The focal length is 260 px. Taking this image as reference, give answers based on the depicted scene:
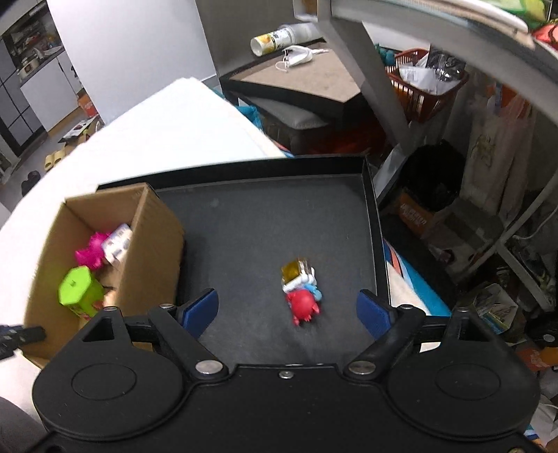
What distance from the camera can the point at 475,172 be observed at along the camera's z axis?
1.351 ft

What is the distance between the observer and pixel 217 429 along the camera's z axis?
0.122 ft

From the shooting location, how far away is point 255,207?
12.16 inches

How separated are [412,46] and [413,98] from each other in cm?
33.0

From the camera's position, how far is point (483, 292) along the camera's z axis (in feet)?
1.465

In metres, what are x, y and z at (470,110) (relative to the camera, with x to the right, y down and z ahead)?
(0.369, -0.238, 0.382)

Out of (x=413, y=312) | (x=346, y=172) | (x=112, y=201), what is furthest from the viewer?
(x=346, y=172)

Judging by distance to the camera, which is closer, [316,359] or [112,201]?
[316,359]

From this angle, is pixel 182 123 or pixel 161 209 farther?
pixel 182 123

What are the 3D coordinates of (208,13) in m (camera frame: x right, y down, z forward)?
(-0.221, -0.613, 0.518)

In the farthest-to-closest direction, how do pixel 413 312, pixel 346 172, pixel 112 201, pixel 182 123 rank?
pixel 182 123 → pixel 346 172 → pixel 112 201 → pixel 413 312

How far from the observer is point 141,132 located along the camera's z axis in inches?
18.37

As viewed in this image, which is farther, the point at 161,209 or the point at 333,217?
the point at 333,217

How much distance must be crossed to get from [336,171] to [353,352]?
0.684ft

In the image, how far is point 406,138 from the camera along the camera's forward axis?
48.7 cm

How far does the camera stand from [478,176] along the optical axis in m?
0.409

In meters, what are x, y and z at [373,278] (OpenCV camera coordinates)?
(0.088, 0.049, 0.249)

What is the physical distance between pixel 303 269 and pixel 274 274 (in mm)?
39

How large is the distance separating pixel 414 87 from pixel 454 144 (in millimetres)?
353

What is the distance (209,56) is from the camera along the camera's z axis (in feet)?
4.318

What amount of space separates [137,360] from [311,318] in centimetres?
20.2

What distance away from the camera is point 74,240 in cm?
25.3

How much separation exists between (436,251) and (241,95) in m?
0.725
